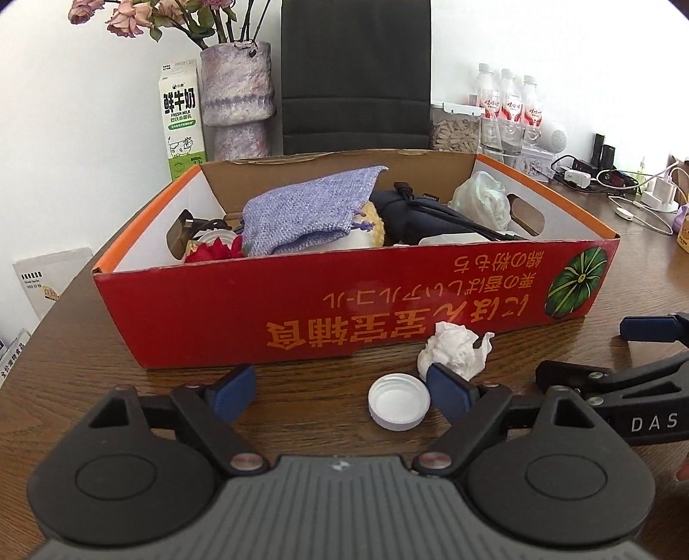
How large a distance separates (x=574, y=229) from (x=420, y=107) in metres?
0.381

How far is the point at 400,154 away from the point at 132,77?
603 millimetres

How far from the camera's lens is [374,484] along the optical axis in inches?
2.04

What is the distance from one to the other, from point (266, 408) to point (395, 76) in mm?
523

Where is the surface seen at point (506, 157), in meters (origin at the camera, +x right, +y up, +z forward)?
(0.303, 0.241, 0.504)

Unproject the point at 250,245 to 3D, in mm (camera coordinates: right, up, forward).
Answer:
(-60, 28, 203)

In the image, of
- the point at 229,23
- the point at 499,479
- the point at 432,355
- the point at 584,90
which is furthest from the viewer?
the point at 584,90

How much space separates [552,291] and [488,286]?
0.057 meters

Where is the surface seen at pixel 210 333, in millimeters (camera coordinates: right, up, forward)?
(-67, -23, 153)

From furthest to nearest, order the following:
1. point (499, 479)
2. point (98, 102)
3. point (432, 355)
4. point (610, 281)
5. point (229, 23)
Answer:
point (98, 102)
point (229, 23)
point (610, 281)
point (432, 355)
point (499, 479)

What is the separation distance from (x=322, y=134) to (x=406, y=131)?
0.475 feet

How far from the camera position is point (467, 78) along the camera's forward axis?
0.541m

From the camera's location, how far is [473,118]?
1.634 ft

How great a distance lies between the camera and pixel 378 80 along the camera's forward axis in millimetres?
452

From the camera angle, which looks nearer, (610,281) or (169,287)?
(169,287)

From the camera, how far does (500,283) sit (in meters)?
0.161

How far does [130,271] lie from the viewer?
12.6cm

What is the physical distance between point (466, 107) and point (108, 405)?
61.3 centimetres

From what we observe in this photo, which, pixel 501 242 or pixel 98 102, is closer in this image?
pixel 501 242

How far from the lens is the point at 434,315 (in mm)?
168

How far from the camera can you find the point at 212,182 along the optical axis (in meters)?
0.320

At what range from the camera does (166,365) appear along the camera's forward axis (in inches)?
6.50

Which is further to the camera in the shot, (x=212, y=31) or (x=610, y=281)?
(x=212, y=31)
